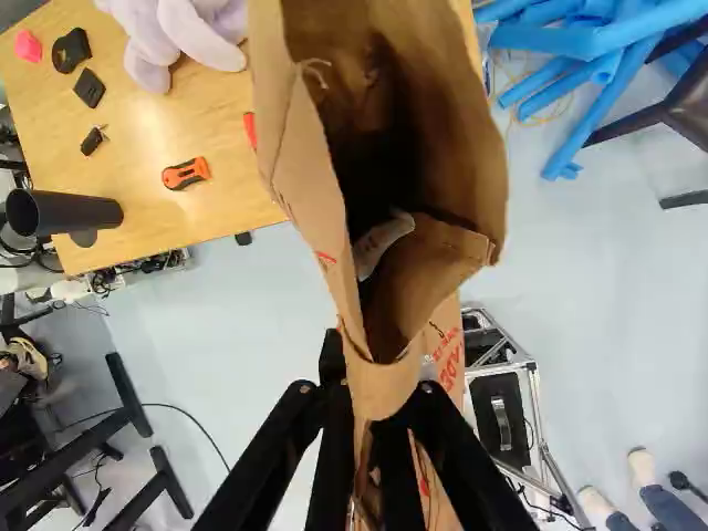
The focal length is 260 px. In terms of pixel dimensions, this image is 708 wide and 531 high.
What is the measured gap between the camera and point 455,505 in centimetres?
9.6

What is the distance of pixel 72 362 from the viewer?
167.4 cm

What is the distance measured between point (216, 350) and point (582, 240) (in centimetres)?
191.5

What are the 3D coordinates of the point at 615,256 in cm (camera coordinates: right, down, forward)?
(109.9, -8.5, 112.7)

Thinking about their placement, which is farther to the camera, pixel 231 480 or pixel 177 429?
pixel 177 429

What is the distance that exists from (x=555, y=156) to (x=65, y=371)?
3.058 metres

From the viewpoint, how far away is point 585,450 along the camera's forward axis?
51.44 inches

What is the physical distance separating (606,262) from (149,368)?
2493 millimetres

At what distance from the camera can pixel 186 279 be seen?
142.5cm

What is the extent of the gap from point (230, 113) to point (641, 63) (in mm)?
1249

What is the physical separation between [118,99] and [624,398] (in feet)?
7.072

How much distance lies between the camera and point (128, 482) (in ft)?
5.970

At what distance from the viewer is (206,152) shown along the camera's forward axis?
0.554 meters

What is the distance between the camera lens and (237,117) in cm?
53.1

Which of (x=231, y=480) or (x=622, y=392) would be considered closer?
(x=231, y=480)

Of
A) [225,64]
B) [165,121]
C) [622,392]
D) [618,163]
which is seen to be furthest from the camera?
[622,392]

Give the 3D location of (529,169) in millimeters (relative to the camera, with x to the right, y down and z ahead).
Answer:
(701, -449, 1109)

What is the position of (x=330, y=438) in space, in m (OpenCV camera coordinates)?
(-0.013, 0.063, 0.101)

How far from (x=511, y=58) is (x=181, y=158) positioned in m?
1.241

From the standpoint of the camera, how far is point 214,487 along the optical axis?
5.560 ft

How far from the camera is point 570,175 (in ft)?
3.460

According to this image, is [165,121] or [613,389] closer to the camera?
[165,121]

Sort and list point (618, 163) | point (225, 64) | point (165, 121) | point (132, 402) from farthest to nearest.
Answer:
1. point (132, 402)
2. point (618, 163)
3. point (165, 121)
4. point (225, 64)
